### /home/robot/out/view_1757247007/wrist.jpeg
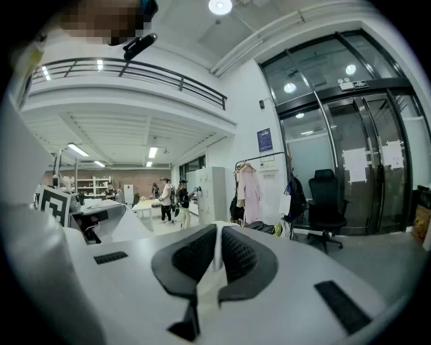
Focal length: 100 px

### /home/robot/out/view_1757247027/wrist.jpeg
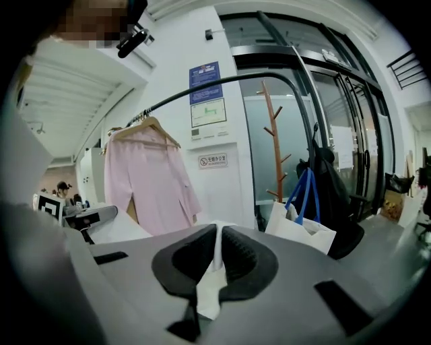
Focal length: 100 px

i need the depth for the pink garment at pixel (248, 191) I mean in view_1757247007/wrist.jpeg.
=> 1.71 meters.
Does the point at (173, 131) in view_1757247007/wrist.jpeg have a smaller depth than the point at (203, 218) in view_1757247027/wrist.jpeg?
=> No.
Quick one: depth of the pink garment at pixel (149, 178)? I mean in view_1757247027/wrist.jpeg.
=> 0.42 meters.
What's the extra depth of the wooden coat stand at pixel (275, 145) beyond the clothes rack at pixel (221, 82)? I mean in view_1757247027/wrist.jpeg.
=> 0.23 meters.
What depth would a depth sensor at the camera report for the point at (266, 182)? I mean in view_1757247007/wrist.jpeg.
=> 1.97 meters.
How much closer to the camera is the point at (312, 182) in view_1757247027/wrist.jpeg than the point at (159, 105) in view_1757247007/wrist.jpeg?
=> 1.07 meters.
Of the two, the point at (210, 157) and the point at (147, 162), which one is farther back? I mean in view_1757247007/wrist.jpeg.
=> The point at (147, 162).
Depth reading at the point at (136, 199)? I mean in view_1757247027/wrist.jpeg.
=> 0.34 meters.
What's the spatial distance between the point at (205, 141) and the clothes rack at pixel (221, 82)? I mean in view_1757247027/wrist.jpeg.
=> 0.48 meters.
